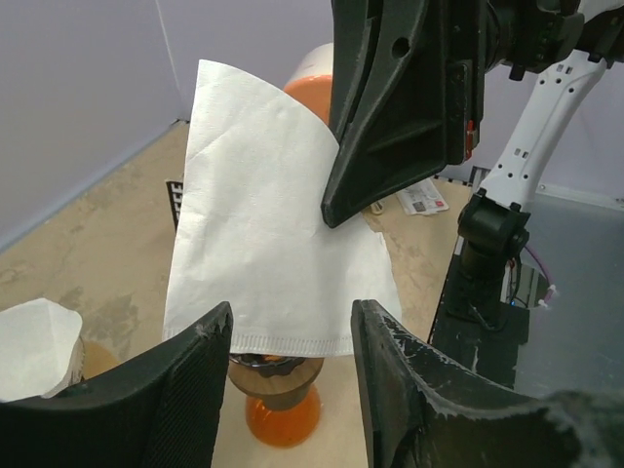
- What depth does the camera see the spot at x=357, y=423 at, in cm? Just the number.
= 48.8
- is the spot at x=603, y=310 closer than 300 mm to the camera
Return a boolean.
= false
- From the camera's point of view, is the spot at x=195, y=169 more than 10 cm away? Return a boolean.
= true
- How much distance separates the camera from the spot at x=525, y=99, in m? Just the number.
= 0.750
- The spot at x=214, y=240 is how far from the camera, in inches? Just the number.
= 6.5
